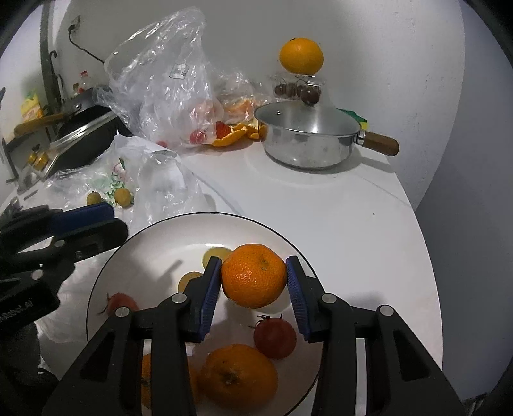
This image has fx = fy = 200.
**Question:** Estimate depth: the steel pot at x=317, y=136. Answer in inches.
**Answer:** Approximately 8.6 in.

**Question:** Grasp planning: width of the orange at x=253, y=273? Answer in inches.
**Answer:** 1.4 in or so.

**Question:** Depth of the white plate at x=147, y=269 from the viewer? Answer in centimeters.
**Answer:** About 14.8 cm.

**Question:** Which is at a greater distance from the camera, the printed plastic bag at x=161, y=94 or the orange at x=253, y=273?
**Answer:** That's the printed plastic bag.

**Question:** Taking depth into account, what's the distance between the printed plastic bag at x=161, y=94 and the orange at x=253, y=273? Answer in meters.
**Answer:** About 0.330 m, straight-line.

